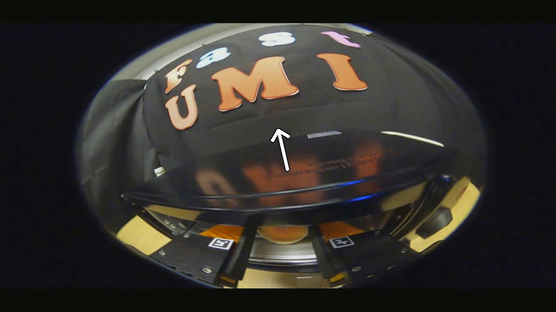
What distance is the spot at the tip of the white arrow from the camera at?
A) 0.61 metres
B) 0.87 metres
A

